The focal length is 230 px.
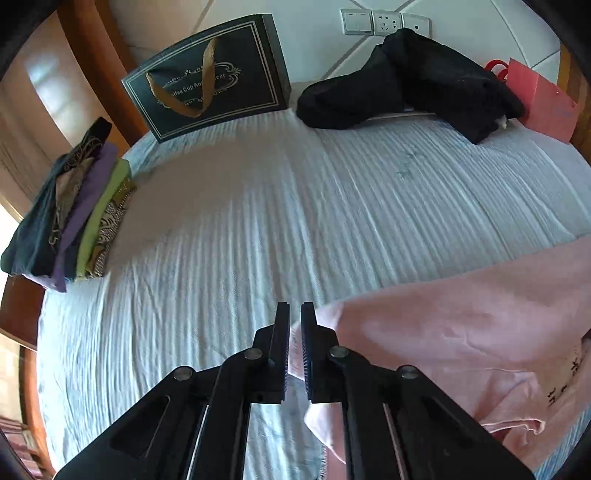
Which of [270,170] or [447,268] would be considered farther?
[270,170]

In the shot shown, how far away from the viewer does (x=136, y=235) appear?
0.772 feet

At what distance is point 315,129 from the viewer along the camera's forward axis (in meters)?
0.27

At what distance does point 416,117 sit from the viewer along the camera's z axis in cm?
25.9

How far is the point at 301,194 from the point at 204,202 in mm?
109

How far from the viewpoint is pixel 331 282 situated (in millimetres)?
164

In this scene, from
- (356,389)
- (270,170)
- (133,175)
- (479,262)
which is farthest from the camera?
(133,175)

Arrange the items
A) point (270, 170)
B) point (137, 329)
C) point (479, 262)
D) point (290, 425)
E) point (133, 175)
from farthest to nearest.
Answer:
1. point (133, 175)
2. point (270, 170)
3. point (137, 329)
4. point (479, 262)
5. point (290, 425)

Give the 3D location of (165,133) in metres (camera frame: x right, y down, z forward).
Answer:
(-0.248, -0.228, 0.350)

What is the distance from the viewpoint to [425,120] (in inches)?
9.94

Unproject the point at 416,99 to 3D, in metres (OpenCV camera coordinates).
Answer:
(0.187, -0.231, 0.251)

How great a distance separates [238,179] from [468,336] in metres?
0.26

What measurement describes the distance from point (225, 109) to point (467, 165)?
0.38 metres

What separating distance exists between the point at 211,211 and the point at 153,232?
0.08 metres

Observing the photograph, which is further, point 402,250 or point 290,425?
point 402,250

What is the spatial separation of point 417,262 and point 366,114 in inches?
8.07

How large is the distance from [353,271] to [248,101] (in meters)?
0.33

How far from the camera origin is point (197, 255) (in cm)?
20.0

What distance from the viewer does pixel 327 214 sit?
19.5 centimetres

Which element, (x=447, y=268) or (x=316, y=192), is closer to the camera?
(x=447, y=268)

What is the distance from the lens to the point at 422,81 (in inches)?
8.36

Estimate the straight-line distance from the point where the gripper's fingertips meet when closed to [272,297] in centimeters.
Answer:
3.9

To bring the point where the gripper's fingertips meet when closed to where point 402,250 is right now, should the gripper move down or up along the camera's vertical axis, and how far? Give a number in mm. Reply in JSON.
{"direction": "up", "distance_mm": 36}

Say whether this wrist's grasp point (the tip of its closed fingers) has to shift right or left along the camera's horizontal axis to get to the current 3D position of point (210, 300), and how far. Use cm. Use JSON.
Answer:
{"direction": "left", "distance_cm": 6.7}

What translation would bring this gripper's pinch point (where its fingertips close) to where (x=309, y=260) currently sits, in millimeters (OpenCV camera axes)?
(13, -27, 46)

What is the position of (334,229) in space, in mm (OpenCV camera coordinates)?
(34, -18, 187)

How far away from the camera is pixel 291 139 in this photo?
0.26 m
